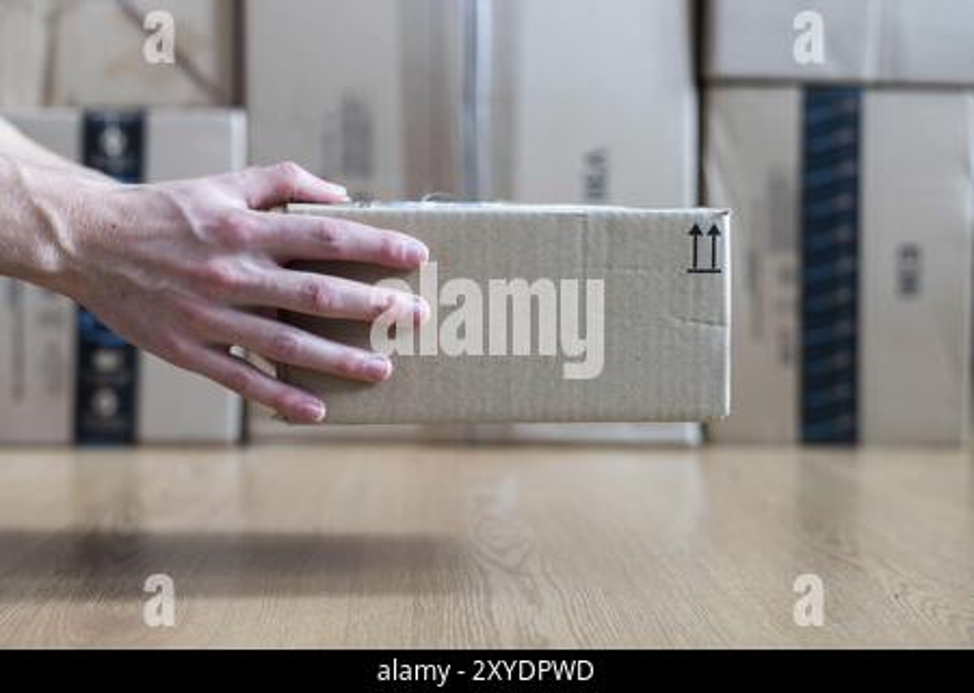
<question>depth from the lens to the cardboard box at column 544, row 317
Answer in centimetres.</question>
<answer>94.7 cm</answer>
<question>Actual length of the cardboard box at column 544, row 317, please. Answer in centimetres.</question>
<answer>21.5 cm</answer>
